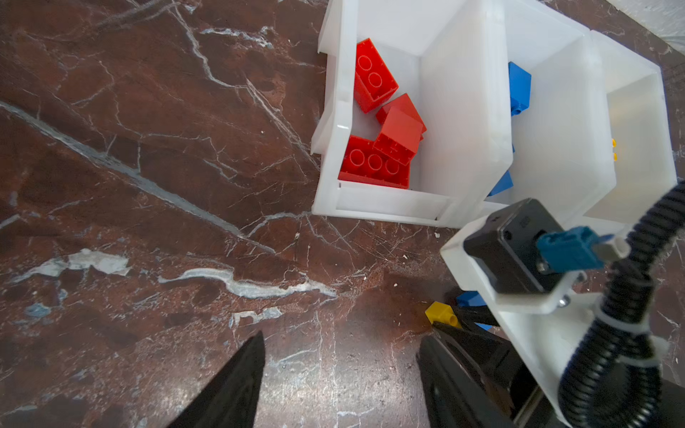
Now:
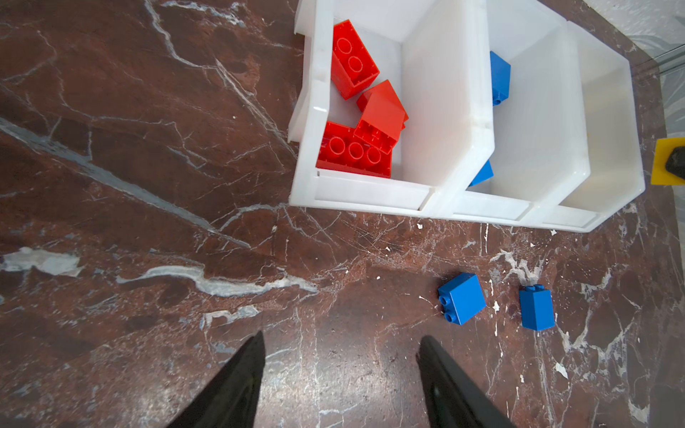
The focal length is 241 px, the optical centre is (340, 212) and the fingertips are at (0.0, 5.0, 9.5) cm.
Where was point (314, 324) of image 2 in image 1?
[333, 328]
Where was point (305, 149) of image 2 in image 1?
[329, 163]
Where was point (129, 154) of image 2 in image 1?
[171, 167]
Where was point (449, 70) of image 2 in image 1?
[467, 84]
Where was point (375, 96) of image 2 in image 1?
[394, 109]
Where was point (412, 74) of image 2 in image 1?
[430, 87]
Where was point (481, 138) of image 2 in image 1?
[500, 150]
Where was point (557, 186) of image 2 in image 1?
[580, 196]
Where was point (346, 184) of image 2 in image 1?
[366, 194]
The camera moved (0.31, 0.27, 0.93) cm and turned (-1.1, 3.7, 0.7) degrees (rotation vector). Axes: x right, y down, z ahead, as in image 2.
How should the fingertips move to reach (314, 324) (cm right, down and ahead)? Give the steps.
Same point in image 1: (333, 328)
Lens distortion: small
Without the rotation = (333, 328) rotated by (1.1, -3.7, -0.7) degrees = (319, 323)
Shift in x = 319 - 314 = 5 px, too small to triangulate
Depth ≈ 18.6 cm
Right of the camera ≈ -2.1 cm
Down from the camera ≈ 8.1 cm
Offset = (right, down, depth) - fingertips = (-2.1, 8.1, 18.6) - (0.0, 5.0, 9.5) = (-2.1, 3.1, 9.1) cm
Would the fingertips close on that exact spot? no
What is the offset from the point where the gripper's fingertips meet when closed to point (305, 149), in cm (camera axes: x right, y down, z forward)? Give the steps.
Same point in image 1: (329, 163)
Lens distortion: small
Without the rotation = (329, 163) rotated by (1.1, -3.7, -0.7) degrees = (313, 158)
Shift in y = 158 - 149 = 9 px, too small to triangulate
Depth ≈ 13.6 cm
Right of the camera ≈ -2.0 cm
Down from the camera ≈ -3.3 cm
Offset = (right, down, depth) - fingertips = (-2.0, -3.3, 13.6) - (0.0, 5.0, 9.5) = (-2.0, -8.3, 4.1) cm
Would the fingertips close on that exact spot? no
